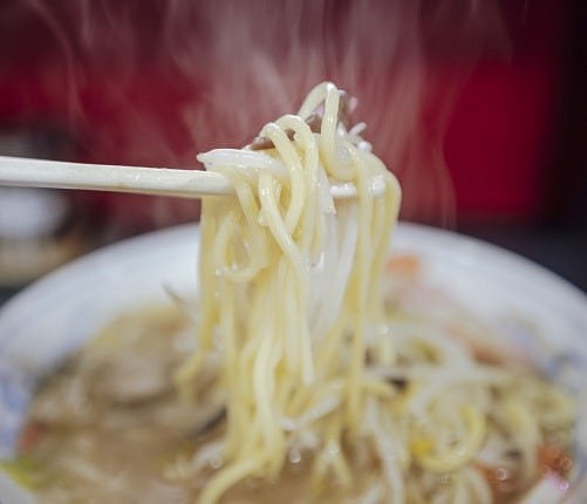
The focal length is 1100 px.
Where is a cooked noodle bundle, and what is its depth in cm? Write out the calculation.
Location: (294, 291)
Edges: (273, 477), (319, 87)
Apparent span = sqrt((319 - 273)**2 + (477 - 87)**2) = 393 px
Real span ~ 10.0 cm
Distance = focal length * real span / apparent span = 1100 * 10.0 / 393 = 28.0 cm
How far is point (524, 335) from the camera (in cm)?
33.6
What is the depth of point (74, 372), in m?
0.333
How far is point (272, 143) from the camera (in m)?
0.265
